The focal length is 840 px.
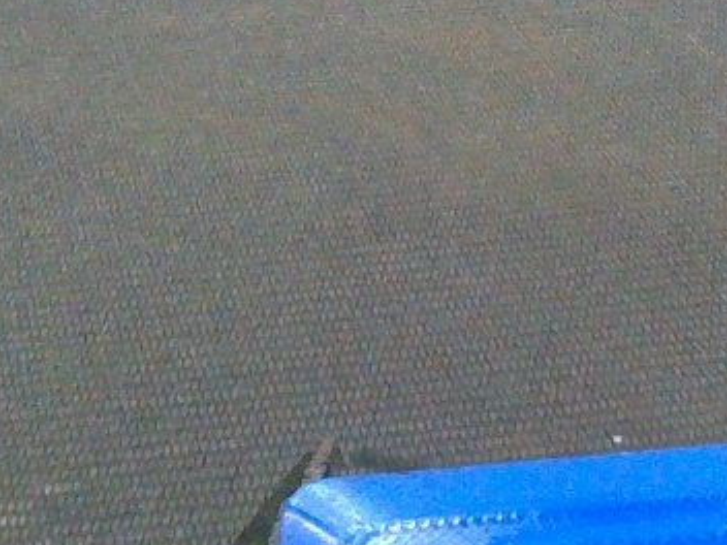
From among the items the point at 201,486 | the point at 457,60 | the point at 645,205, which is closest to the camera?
the point at 201,486

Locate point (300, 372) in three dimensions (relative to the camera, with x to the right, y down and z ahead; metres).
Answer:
(-0.011, 0.019, 0.155)

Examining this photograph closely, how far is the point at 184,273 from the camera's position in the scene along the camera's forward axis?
0.172 metres

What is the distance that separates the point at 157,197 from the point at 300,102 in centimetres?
4.1

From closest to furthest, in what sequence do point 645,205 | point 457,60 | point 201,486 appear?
point 201,486 < point 645,205 < point 457,60

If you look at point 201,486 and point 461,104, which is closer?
point 201,486

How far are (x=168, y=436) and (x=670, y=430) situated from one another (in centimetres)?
8.8

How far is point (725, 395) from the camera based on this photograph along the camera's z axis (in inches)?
5.63

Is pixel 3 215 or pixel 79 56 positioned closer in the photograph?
pixel 3 215

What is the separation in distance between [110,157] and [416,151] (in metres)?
0.068

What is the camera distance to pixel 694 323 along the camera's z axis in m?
0.153

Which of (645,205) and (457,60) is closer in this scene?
(645,205)

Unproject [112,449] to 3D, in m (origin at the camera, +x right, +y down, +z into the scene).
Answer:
(-0.043, 0.031, 0.149)

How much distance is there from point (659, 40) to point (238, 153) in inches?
4.24

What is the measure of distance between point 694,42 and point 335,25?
91 mm

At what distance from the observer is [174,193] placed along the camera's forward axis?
0.186 metres

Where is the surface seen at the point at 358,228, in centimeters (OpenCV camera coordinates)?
(-0.1, -0.9, 17.5)

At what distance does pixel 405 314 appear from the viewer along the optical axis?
16.0cm

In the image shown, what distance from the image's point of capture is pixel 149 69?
0.214 metres

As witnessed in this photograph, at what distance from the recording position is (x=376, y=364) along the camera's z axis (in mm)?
154

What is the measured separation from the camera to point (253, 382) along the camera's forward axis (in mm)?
155

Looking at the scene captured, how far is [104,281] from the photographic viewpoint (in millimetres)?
172
